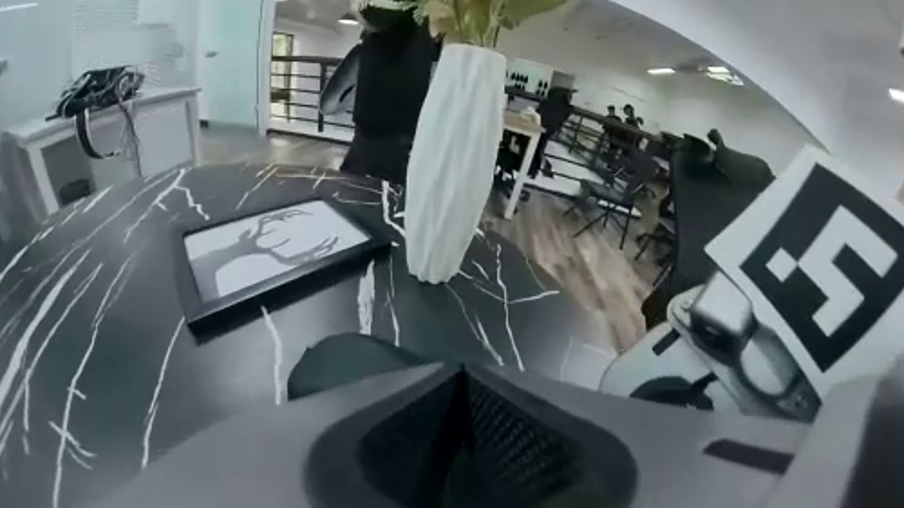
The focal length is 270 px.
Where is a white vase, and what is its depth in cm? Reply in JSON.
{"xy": [460, 123], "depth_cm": 18.7}
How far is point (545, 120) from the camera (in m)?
2.129
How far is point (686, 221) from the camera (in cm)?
82.5
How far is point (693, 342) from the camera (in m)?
0.101
